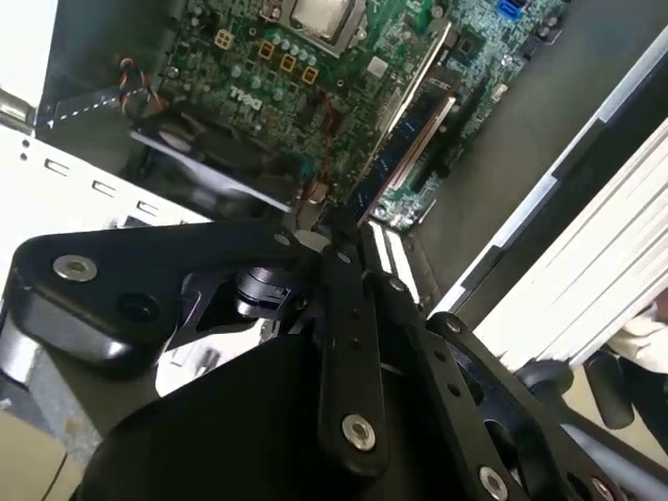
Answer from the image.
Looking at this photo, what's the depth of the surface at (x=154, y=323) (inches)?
about 2.7 inches

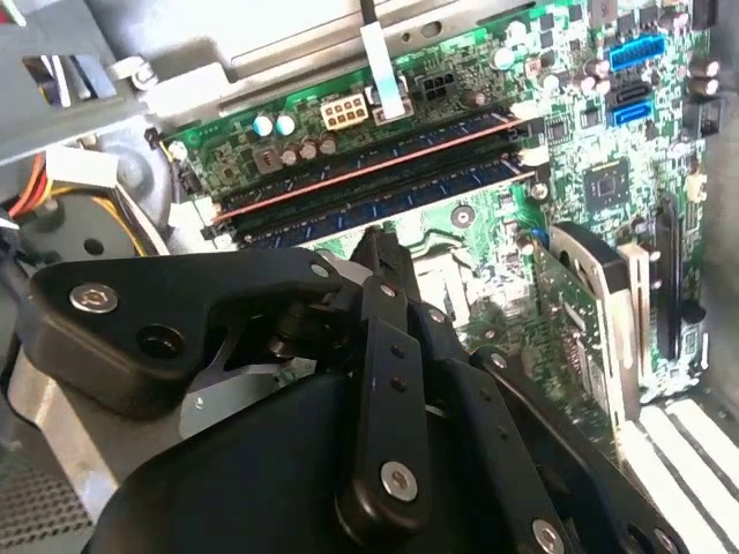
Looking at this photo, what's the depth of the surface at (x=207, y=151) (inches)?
about 8.3 inches

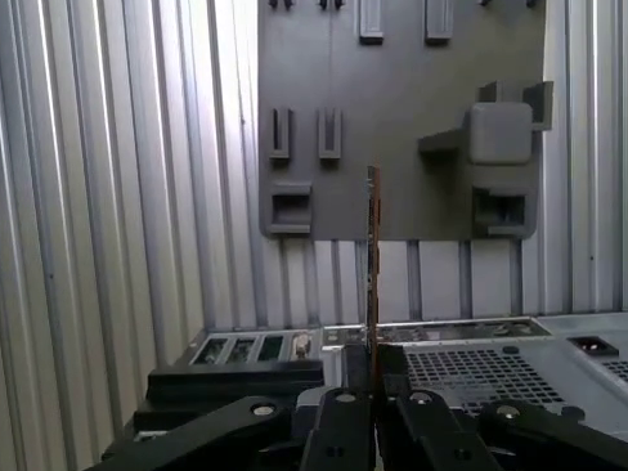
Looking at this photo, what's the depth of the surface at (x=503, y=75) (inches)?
about 14.1 inches

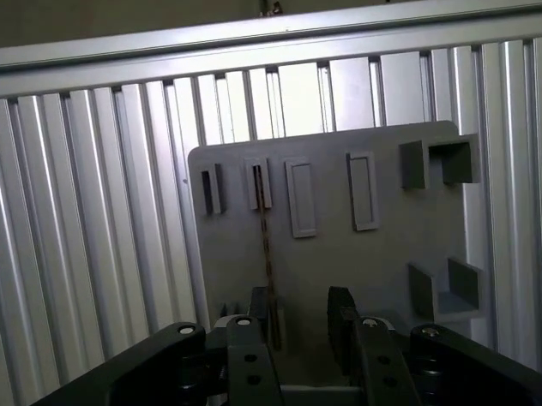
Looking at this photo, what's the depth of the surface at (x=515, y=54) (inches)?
about 10.2 inches

